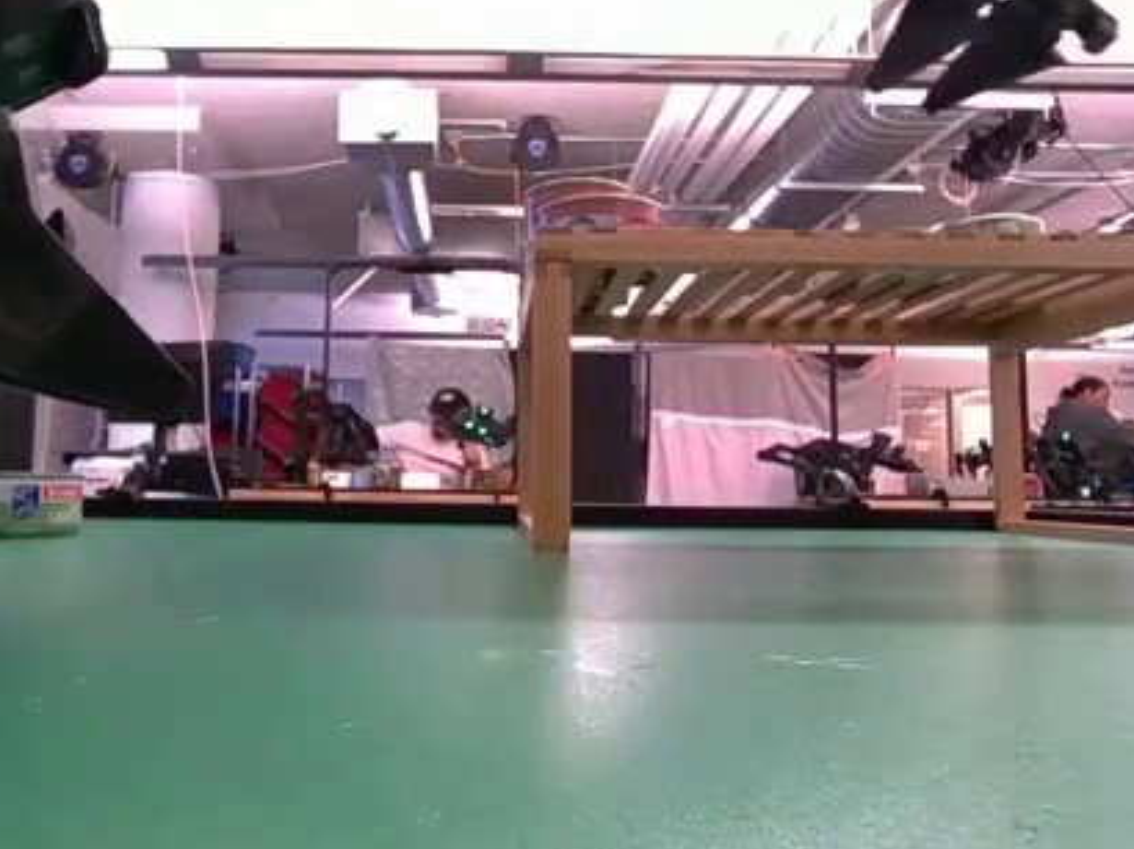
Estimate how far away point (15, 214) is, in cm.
21.4
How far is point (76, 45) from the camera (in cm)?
26.4
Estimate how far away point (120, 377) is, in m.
0.230
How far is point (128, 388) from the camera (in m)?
0.231
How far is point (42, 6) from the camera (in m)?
0.234
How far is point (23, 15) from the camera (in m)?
0.233
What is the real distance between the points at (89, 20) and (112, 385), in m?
0.108
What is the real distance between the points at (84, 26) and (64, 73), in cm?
2.3
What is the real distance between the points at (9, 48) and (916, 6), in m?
0.468
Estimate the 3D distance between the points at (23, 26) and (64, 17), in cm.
1.2
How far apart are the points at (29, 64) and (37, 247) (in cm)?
7.5
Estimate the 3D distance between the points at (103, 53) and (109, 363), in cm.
10.6
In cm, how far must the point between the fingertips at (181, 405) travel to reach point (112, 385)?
3.0
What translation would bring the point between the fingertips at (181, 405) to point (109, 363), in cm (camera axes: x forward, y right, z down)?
-2.9, -0.9, -1.1
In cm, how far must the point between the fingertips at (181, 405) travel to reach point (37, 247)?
5.9
